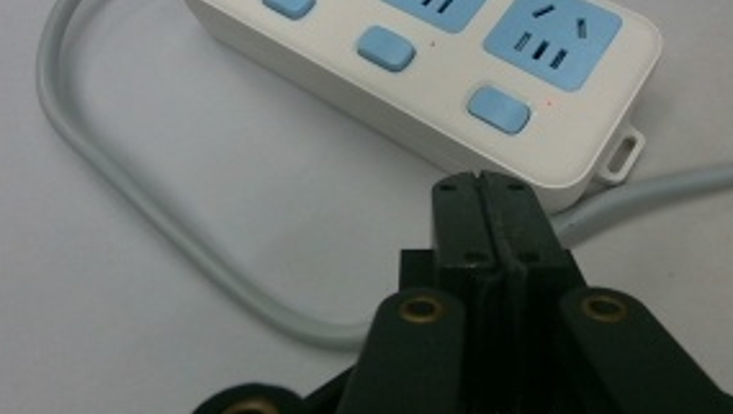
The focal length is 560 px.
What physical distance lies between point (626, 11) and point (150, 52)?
0.180 metres

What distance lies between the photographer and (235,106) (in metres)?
0.213

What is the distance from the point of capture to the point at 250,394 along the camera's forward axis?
0.207 ft

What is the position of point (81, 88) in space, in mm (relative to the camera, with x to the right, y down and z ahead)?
(-111, -47, 228)

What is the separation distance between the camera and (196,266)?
18.7 cm

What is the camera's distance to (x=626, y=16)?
167mm

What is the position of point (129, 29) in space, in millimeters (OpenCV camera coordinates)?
(-96, -73, 236)

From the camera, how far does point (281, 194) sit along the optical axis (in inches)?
7.72

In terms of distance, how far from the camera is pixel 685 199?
0.170 m

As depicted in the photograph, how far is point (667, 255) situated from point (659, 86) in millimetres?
63

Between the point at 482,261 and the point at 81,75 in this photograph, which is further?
the point at 81,75

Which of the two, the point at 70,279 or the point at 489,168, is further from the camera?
the point at 70,279

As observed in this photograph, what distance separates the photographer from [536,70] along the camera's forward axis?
0.164 metres

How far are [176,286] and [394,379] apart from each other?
14.3 cm

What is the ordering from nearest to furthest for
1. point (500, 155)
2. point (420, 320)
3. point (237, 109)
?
point (420, 320) < point (500, 155) < point (237, 109)

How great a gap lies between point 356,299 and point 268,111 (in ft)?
0.259

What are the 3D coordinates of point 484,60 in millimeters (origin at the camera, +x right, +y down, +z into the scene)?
(37, -46, 169)

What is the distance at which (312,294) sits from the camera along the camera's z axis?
18.1 cm

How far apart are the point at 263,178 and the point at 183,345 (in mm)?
59

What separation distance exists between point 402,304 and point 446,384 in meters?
0.017

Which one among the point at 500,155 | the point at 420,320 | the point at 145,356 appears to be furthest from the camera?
the point at 145,356

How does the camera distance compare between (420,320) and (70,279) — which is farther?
(70,279)

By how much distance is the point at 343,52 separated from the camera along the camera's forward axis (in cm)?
17.9
